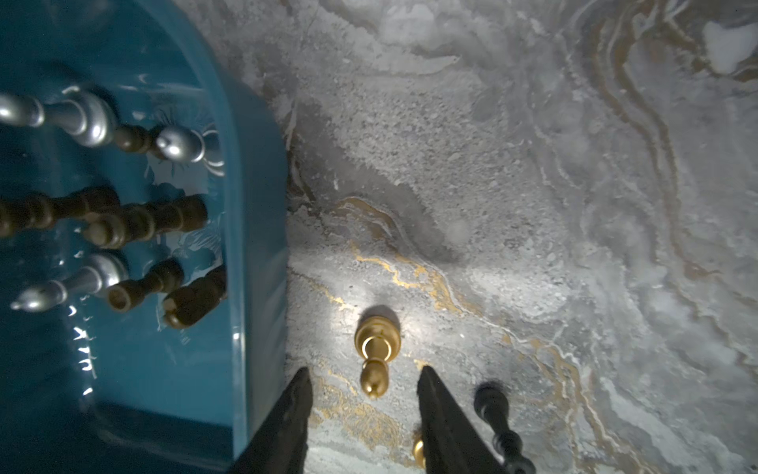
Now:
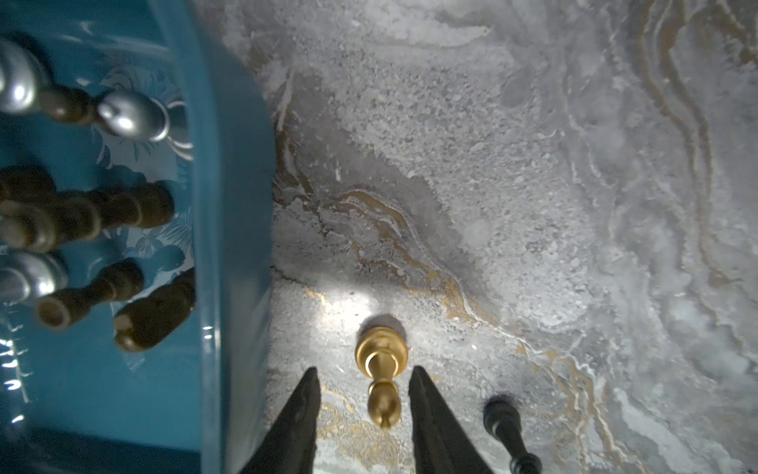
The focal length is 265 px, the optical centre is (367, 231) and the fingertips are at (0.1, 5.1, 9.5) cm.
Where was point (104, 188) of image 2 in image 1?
[155, 201]
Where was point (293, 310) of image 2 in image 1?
[301, 301]
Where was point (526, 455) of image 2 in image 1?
[506, 433]
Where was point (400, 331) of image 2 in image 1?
[394, 321]
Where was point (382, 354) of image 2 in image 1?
[376, 339]
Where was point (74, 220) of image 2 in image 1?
[137, 224]
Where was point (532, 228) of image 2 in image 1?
[508, 226]
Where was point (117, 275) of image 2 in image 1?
[164, 270]
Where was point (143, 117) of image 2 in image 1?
[186, 144]
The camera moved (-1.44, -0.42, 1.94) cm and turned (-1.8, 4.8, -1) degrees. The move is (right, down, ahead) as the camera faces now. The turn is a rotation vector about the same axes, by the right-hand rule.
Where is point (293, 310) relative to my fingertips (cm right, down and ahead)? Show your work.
In image 1: (301, 301)
Lens distortion: small
Corrected for the turn = (301, 301) rotated by (1.8, -4.8, 1) degrees = (276, 292)
Disparity in y = 292 − 310 = -18 px
Pixels from centre = 292 − 231 = 61 px
Depth = (focal length × move down − pixels from centre × move ahead) / disparity = (265 × (-0.42) − 61 × 1.94) / (-18) = (-111.3 − 118.34) / (-18) = -229.64 / (-18) = 12.8 cm
Right of the camera ≈ -3.6 cm
Down from the camera ≈ 3.5 cm
From the fingertips = (right, down, depth) − fingertips = (-3.6, 3.5, 12.8) − (0.1, 5.1, 9.5) = (-3.7, -1.6, 3.3) cm
Between the fingers? no
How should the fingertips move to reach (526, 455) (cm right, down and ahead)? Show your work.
In image 1: (506, 433)
Lens distortion: small
Corrected for the turn = (506, 433) rotated by (1.8, -4.8, 1) degrees = (473, 415)
Disparity in x = 473 − 526 = -53 px
Pixels from centre = 473 − 367 = 106 px
Depth = (focal length × move right − pixels from centre × move ahead) / disparity = (265 × (-1.44) − 106 × 1.94) / (-53) = (-381.6 − 205.64) / (-53) = -587.24 / (-53) = 11.1 cm
Right of the camera ≈ 6.7 cm
Down from the camera ≈ 8.7 cm
From the fingertips = (right, down, depth) − fingertips = (6.7, 8.7, 11.1) − (0.1, 5.1, 9.5) = (6.6, 3.6, 1.6) cm
Between the fingers? no
